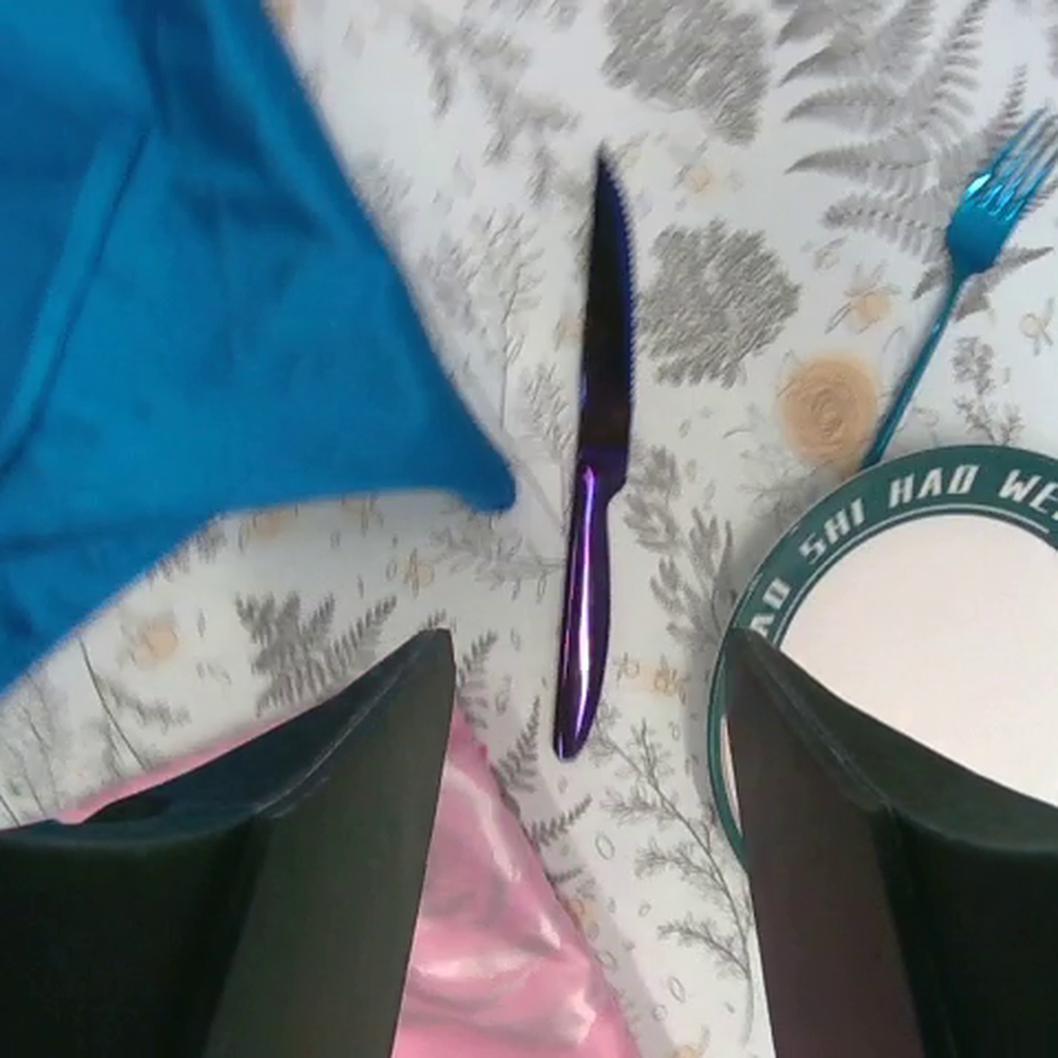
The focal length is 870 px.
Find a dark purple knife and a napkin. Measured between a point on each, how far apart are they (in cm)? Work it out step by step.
Dark purple knife: at (607, 353), depth: about 30.6 cm
Napkin: at (157, 331), depth: about 28.2 cm
Difference across the image: about 14.8 cm
Depth difference = 30.6 - 28.2 = 2.4 cm
Straight-line distance = sqrt(difference across the image^2 + depth difference^2) = sqrt(14.8^2 + 2.4^2) = 15.0 cm
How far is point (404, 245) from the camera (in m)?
0.294
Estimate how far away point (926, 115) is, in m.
0.321
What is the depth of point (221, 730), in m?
0.298
